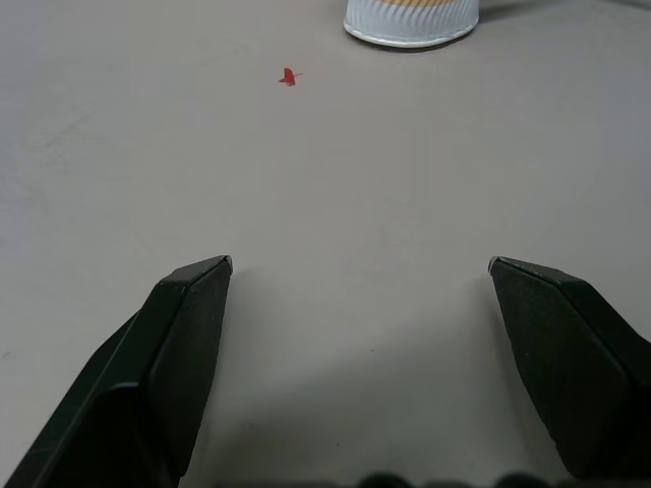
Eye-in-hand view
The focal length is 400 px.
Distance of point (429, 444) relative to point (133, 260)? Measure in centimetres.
approx. 9.4 cm

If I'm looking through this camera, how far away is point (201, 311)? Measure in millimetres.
approx. 78 mm

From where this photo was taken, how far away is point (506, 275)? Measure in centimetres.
approx. 9.1 cm

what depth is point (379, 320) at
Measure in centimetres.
approx. 10.6 cm

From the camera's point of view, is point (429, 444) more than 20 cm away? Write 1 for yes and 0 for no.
0

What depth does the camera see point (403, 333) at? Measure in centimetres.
approx. 10.3 cm

